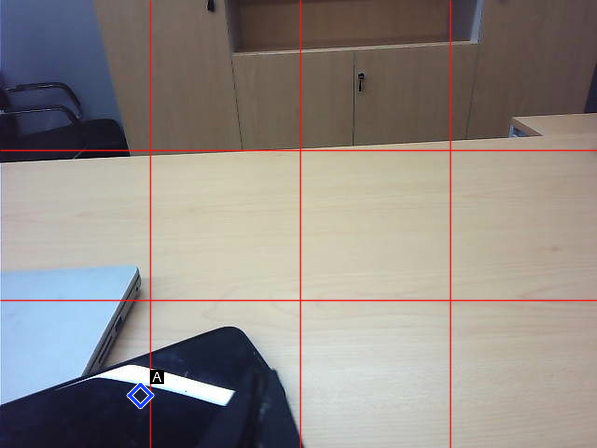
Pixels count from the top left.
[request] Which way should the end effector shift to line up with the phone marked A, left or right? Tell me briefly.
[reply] Confirmed: left.
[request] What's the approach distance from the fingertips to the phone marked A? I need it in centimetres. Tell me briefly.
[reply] About 9.9 centimetres, forward only.
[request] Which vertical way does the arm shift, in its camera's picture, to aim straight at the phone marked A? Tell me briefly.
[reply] The gripper should go down.
